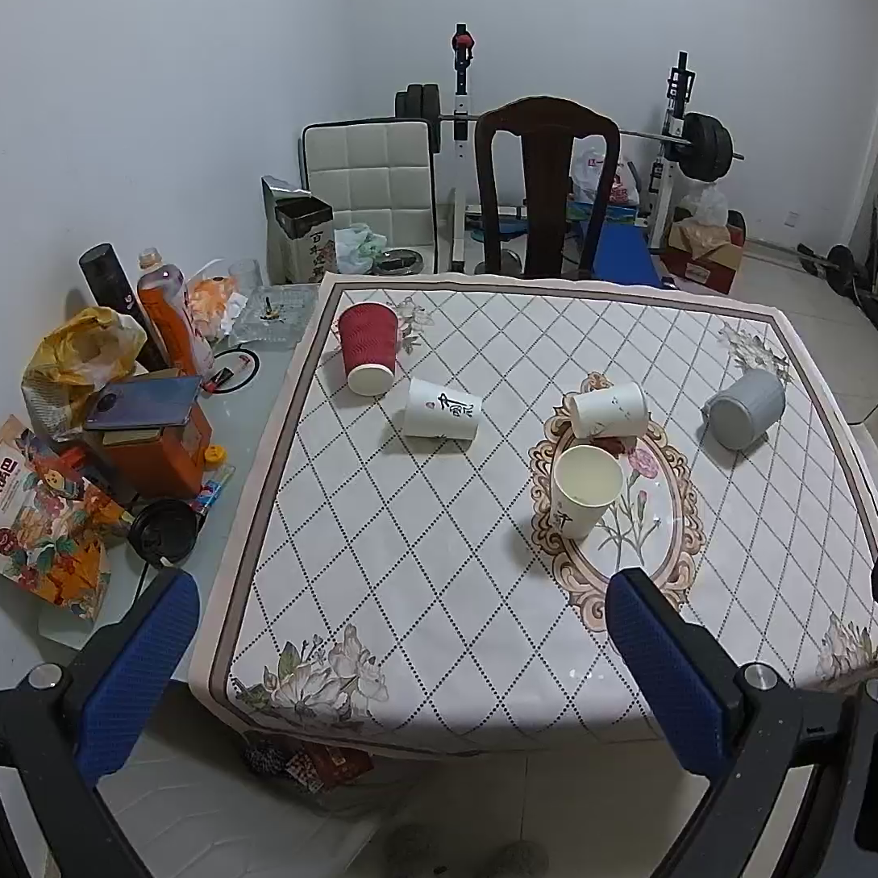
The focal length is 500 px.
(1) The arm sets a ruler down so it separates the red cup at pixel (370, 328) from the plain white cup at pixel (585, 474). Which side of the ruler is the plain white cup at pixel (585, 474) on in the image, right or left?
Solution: right
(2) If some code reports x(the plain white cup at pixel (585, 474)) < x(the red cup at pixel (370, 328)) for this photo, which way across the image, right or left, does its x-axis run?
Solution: left
